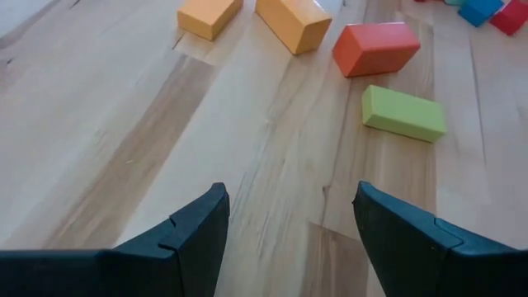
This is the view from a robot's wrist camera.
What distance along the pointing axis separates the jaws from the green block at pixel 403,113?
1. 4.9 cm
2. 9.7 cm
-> 2.
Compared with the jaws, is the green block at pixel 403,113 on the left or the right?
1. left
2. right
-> 2.
